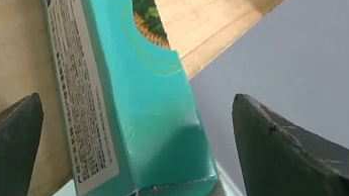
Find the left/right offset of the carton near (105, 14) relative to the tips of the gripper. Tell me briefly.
For the carton near (105, 14): 1.1 cm left.
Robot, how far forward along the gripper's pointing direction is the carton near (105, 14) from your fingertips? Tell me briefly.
3.0 cm from the fingertips.
